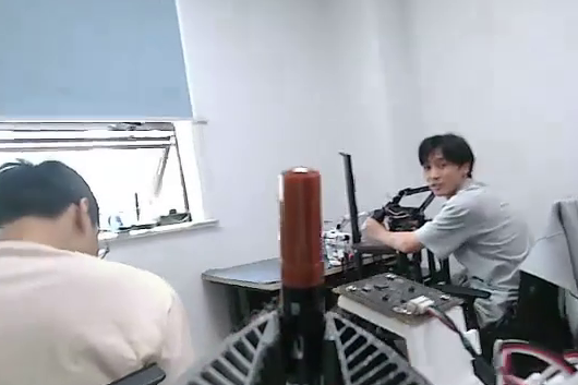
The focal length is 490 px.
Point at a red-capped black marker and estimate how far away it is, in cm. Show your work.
Pixel: (301, 221)
Endpoints: (281, 328), (324, 328)
Apparent size = 324 - 281 = 43 px
Physical size: about 1.1 cm
Depth = focal length * physical size / apparent size = 490 * 1.1 / 43 = 12.5 cm
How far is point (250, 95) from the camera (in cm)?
261.0
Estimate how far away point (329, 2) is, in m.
2.91
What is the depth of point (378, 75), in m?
2.81
